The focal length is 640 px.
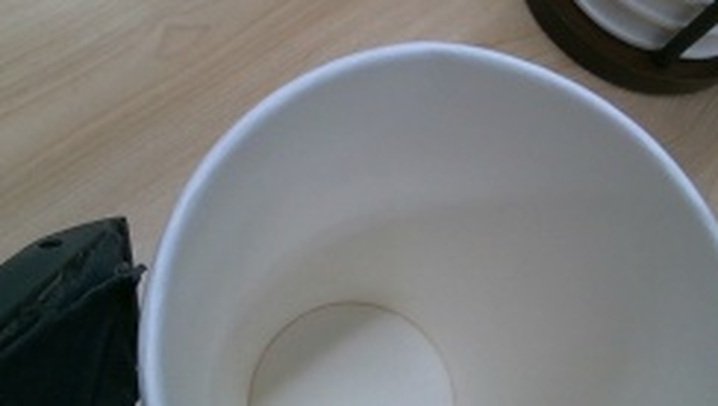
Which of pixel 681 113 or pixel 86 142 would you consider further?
pixel 681 113

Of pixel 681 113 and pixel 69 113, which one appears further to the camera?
pixel 681 113

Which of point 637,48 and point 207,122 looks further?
point 637,48

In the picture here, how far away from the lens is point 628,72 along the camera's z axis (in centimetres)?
23.8

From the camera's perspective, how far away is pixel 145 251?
19.1 cm

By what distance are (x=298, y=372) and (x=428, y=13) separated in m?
0.144

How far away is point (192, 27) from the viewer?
22.4 centimetres

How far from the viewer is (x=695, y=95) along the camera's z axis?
252mm

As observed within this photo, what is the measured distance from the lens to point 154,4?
0.740 ft

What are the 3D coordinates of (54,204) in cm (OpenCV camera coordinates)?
(-8.9, 0.1, 19.1)

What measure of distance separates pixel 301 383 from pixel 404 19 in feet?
0.460

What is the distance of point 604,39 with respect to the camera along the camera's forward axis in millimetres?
239

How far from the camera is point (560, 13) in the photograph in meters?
0.242

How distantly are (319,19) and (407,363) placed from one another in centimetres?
12.8

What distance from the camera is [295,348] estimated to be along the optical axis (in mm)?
178

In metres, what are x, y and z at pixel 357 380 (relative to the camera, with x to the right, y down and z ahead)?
(0.000, 0.050, 0.176)

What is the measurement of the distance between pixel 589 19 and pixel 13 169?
0.671 feet

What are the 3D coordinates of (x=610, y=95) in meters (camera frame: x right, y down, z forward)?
(0.097, -0.042, 0.244)

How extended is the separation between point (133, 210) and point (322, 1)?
10.3 centimetres

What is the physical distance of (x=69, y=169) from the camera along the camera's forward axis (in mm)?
196
